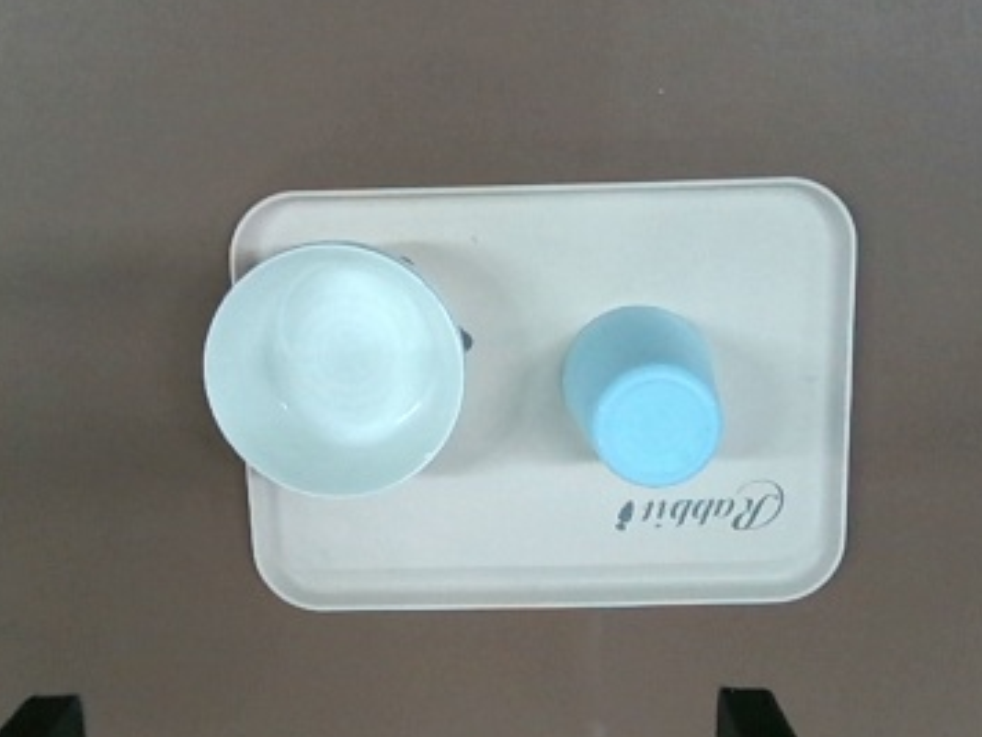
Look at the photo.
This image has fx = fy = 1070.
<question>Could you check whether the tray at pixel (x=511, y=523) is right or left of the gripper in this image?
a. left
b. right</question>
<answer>b</answer>
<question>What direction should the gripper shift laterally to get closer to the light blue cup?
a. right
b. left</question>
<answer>a</answer>
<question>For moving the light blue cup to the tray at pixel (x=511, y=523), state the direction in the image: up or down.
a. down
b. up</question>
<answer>a</answer>
